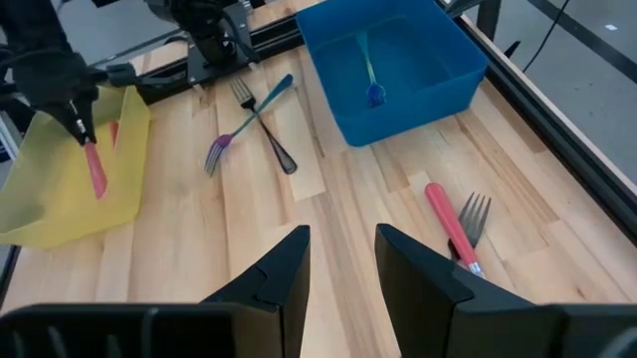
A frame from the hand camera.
### From the camera's view, which way should the red-handled utensil at pixel <434, 190> be slid if it is meant to get closer to the slim iridescent utensil at pixel <222, 142> sideways: right or left?
left

### To drag the slim iridescent utensil at pixel <222, 142> toward the middle of the image, which side of it do you hold, left or right?
right

### Is there more horizontal room between the red-handled utensil at pixel <434, 190> and the right edge of the photo than between it and the left edge?
no

